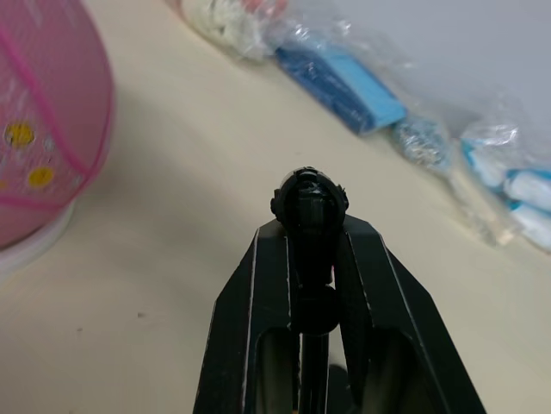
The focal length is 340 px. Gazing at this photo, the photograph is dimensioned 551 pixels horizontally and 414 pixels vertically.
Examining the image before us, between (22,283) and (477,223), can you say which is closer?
(22,283)

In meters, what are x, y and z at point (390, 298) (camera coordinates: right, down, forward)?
(0.022, 0.018, 0.064)

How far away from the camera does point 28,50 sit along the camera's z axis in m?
0.133

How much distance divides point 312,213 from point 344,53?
1.891ft

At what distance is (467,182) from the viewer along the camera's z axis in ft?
1.718

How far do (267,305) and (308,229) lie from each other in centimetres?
2.6

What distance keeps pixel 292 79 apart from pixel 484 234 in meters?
0.361

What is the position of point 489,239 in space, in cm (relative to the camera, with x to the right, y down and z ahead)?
(28.7, 4.8, 44.9)

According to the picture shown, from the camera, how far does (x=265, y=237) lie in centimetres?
8.2

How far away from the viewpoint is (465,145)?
1.903ft

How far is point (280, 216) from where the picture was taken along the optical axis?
86 mm

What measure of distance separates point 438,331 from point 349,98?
0.471 metres

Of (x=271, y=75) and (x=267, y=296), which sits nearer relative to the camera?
(x=267, y=296)

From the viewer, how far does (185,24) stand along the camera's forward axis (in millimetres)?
526

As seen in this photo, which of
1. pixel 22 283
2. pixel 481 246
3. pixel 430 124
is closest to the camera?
pixel 22 283

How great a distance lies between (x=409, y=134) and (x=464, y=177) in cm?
11.0

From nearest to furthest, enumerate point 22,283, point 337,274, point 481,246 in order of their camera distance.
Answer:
point 337,274 < point 22,283 < point 481,246

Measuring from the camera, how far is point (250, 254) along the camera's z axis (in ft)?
0.250

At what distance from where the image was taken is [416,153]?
0.500 metres

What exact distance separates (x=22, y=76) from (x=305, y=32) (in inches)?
19.10

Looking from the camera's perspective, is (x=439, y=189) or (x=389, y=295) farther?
(x=439, y=189)

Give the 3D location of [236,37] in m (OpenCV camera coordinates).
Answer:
(-0.054, -0.227, 0.461)

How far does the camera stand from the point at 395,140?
21.23 inches
